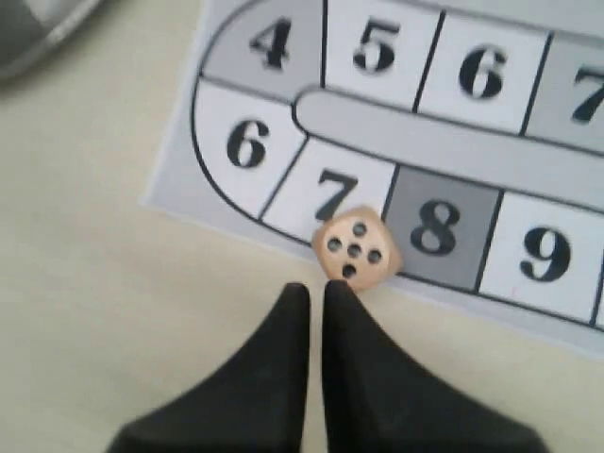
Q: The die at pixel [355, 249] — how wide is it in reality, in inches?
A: about 1.1 in
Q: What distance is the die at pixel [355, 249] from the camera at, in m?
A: about 0.183 m
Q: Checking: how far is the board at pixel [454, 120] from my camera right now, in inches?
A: about 8.2 in
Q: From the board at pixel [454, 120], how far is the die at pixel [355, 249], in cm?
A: about 7.6 cm
